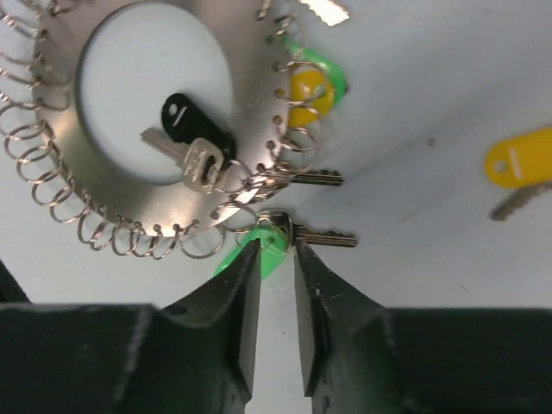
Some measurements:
Prompt: What's the left-right separation from the fingertips to the loose yellow-tagged key at (517, 158)? Answer in cm. Tell me briefly.
Response: For the loose yellow-tagged key at (517, 158): 10.8 cm right.

Prompt: How far sideways must you move the gripper to be aligned with the silver key at (196, 144)? Answer in cm. Tell me briefly.
Response: Close to 4.0 cm left.

Prompt: In the direction the gripper is pointing, how far off is the loose yellow-tagged key at (517, 158)? Answer in cm. Tell me briefly.
Response: Looks like 3.1 cm.

Prompt: The green-headed key at (269, 250) within 4 cm of the fingers' ends? Yes or no?
Response: Yes

Prompt: Tell me how much farther the gripper must advance to line up with the silver key at (196, 144). Answer in cm. Tell me briefly.
Response: 4.9 cm along the approach axis.

